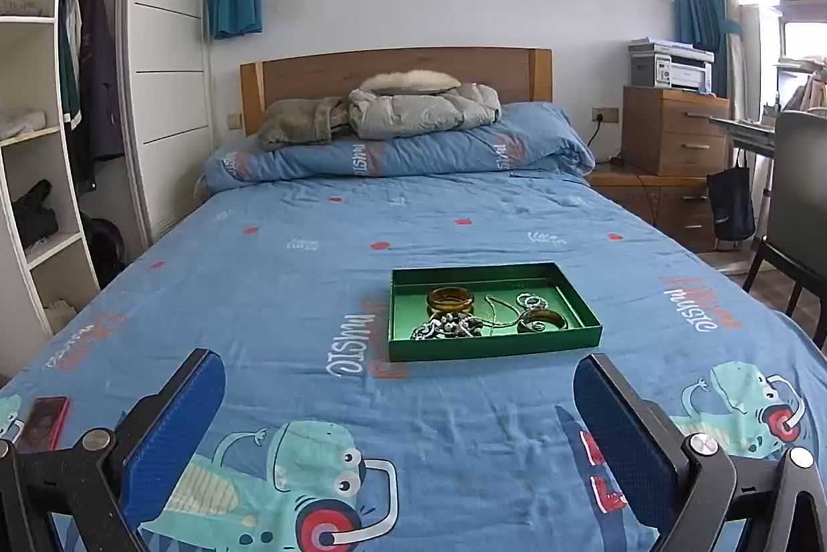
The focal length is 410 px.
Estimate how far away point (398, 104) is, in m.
1.533
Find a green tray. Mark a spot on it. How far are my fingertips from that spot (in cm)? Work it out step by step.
Where the fingertips would meet: at (398, 339), depth ~ 13.1 cm
Green tray: at (491, 352), depth ~ 51.9 cm
Forward = object depth - fingertip depth = 51.9 - 13.1 = 38.8 cm
Right of the fingertips ~ 12.1 cm
Down from the fingertips ~ 12.5 cm
Distance = sqrt(forward**2 + right**2 + down**2) = sqrt(38.8**2 + 12.1**2 + 12.5**2) = 42.5 cm
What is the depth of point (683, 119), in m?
1.579
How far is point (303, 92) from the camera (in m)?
1.911
